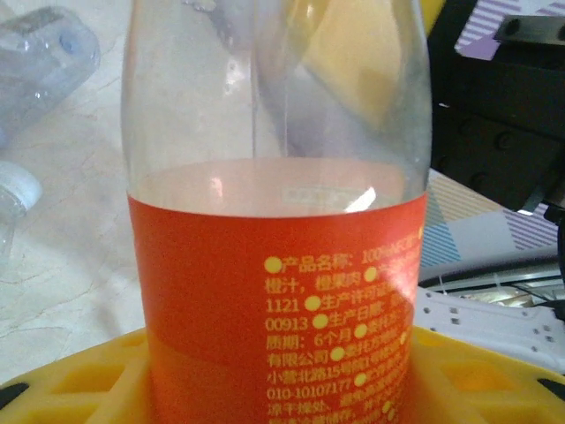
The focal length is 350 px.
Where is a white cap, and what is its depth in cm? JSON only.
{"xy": [16, 180], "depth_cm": 20.4}
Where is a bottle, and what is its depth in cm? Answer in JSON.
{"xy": [277, 115], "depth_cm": 5.0}
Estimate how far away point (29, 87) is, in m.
0.264
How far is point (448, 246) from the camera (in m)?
0.623
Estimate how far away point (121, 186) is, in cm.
30.5
